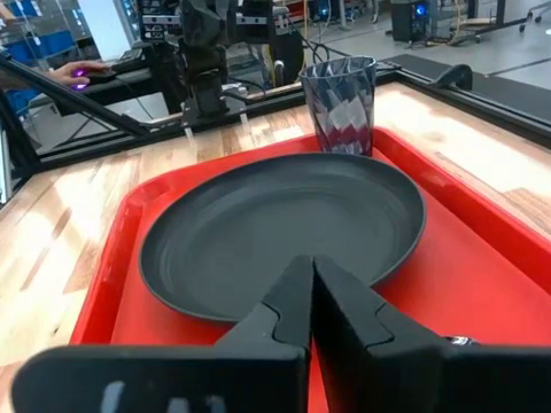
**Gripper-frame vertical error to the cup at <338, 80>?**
4.5 cm up

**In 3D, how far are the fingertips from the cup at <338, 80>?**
34.0 cm

